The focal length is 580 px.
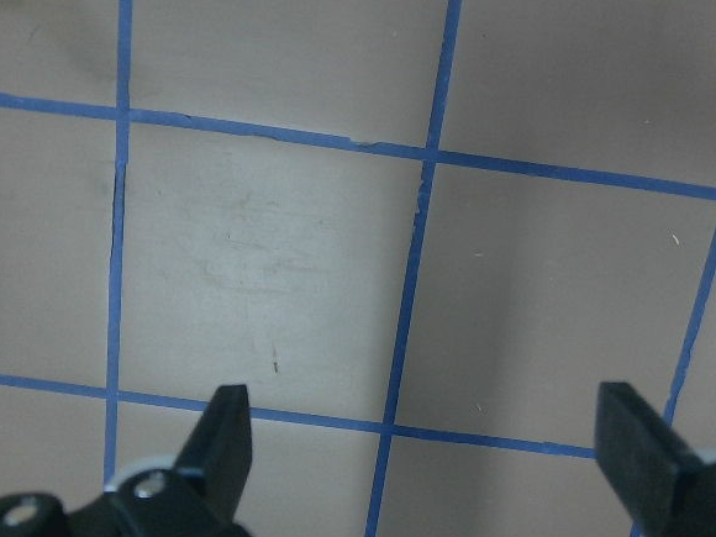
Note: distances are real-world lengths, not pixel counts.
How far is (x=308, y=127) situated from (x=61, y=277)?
0.782 feet

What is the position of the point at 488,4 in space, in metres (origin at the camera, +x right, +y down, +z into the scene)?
(0.096, -0.194, 0.417)

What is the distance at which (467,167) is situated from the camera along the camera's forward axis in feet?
1.466

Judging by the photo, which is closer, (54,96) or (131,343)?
(54,96)

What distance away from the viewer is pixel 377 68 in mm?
432

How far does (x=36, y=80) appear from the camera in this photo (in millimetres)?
445

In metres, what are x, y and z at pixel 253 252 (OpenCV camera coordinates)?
(-0.084, -0.013, 0.471)

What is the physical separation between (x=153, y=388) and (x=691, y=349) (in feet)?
1.503

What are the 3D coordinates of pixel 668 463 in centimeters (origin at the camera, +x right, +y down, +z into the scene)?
(5.8, 3.6, 10.6)

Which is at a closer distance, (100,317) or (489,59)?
(489,59)

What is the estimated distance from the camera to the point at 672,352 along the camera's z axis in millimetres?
478

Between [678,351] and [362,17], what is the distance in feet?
1.223

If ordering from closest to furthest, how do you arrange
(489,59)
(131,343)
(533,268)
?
1. (489,59)
2. (533,268)
3. (131,343)

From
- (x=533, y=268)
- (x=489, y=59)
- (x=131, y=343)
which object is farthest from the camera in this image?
(x=131, y=343)

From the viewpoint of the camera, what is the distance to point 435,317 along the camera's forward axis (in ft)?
1.570

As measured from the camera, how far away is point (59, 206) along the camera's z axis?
46.8 cm

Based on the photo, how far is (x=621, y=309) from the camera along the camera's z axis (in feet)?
1.542

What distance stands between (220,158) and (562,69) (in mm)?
270

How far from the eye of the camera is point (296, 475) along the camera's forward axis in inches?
20.50

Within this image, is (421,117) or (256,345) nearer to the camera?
(421,117)

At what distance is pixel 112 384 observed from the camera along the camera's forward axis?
0.505 m

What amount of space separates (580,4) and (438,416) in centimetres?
34.7

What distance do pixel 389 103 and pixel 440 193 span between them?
0.262 feet
